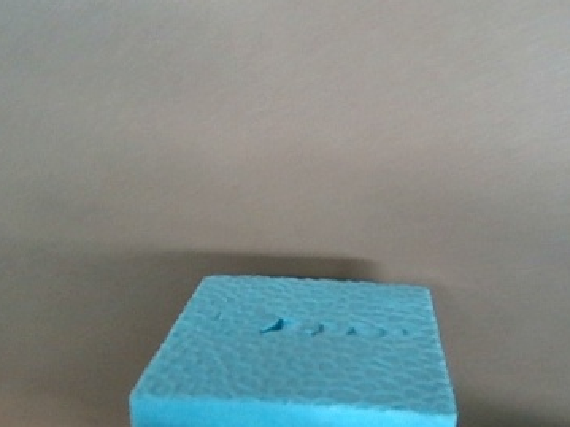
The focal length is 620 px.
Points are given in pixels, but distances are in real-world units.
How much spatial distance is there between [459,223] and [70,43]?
0.395 feet

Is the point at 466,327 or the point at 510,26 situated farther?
the point at 466,327

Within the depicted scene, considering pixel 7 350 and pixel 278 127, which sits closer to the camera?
pixel 278 127

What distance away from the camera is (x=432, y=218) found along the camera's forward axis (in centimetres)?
17.9

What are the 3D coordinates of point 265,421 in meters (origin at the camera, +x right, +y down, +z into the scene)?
(-0.003, 0.037, 0.108)

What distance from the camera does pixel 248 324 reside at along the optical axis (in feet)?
0.441

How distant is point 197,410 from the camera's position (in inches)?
4.29

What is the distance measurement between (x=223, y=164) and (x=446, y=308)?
80 millimetres

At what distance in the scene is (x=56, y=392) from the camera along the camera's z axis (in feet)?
0.660

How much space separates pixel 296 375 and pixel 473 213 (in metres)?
0.088

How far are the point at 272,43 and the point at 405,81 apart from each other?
0.125 ft

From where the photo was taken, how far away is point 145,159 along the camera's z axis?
18.1 cm

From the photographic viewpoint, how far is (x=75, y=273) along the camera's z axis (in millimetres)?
191

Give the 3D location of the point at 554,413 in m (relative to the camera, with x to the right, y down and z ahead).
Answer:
(0.089, 0.066, 0.191)

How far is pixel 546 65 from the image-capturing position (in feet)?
0.549

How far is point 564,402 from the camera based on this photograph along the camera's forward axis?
0.624 ft

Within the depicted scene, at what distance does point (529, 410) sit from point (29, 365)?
0.529ft

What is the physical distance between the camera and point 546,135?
6.75 inches

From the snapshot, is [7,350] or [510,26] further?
[7,350]

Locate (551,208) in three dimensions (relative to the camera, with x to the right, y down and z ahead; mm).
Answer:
(79, -1, 176)

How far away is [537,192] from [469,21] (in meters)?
0.053
